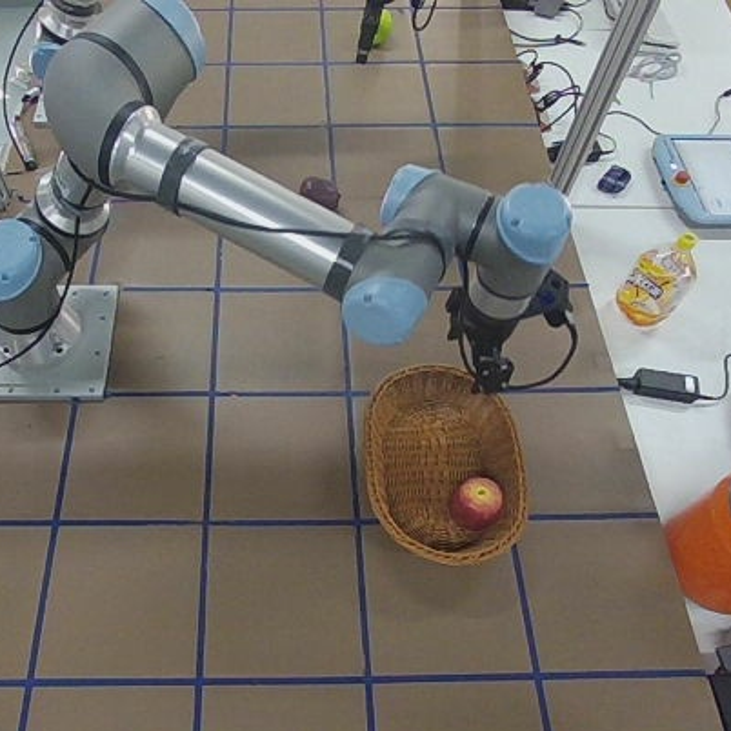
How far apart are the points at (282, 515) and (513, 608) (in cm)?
37.4
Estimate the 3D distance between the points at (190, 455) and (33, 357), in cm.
33.1
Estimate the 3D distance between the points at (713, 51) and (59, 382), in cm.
192.8
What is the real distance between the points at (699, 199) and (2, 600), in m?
1.615
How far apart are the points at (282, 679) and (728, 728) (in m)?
0.609
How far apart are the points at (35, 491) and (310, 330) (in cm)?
56.4
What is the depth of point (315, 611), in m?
0.996
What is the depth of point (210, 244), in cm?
135.8
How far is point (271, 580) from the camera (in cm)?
101.7
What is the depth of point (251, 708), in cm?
92.9
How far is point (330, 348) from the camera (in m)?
1.228
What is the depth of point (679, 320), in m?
1.349
